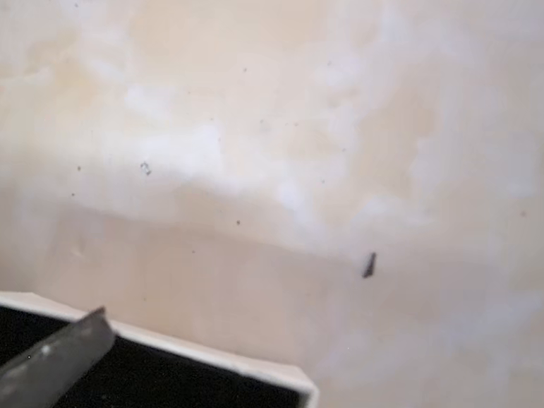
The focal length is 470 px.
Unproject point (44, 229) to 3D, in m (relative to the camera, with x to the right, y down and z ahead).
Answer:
(-0.062, 0.006, 0.120)

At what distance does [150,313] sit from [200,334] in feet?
0.045

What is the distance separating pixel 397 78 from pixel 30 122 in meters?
0.097

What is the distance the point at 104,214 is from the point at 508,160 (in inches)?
3.87

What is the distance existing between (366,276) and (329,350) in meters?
0.019

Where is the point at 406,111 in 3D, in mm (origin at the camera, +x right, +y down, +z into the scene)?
(30, -20, 130)

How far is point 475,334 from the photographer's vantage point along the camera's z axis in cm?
12.2

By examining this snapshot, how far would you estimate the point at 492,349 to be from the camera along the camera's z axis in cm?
12.2

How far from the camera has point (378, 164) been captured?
127 mm

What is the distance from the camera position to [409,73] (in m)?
0.132

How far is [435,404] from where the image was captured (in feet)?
0.390

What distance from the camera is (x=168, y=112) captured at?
0.127 metres

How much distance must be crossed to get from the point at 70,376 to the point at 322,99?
90 millimetres

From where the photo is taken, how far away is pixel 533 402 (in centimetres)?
12.0

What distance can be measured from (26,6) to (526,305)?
148mm

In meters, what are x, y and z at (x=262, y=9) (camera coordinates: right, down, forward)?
(-0.004, -0.047, 0.133)

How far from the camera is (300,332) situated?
12.0cm

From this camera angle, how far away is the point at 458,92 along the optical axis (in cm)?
13.1
